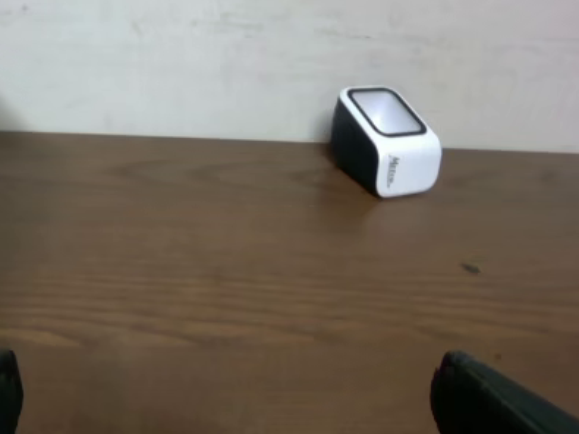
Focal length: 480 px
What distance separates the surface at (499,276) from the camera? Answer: Looks like 450 mm.
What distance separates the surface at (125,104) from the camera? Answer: Looks like 562 mm.
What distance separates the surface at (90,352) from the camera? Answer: Looks like 295 mm.
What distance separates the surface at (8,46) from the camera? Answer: Looks like 495 mm.
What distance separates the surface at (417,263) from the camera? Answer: Looks like 446 mm.
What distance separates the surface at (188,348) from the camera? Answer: Looks like 314 mm.
